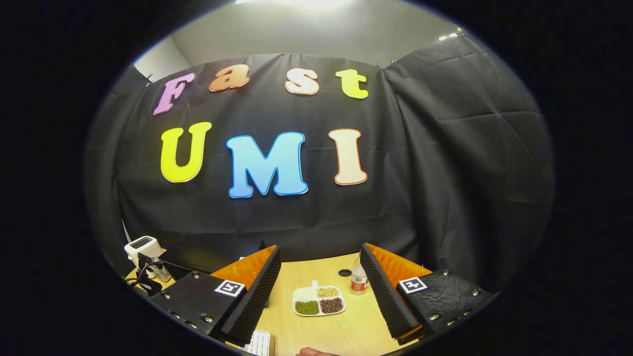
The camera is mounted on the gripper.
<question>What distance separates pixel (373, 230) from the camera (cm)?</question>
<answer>Close to 70.6 centimeters.</answer>
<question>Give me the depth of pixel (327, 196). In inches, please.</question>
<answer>It's roughly 26.0 inches from the lens.</answer>
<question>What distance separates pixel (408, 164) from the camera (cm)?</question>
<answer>Roughly 72.0 centimeters.</answer>
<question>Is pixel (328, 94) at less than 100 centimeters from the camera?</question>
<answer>Yes.</answer>
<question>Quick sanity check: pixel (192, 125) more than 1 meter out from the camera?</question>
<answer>No.</answer>
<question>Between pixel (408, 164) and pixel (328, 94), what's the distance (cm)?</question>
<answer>About 57.6 centimeters, straight-line.</answer>
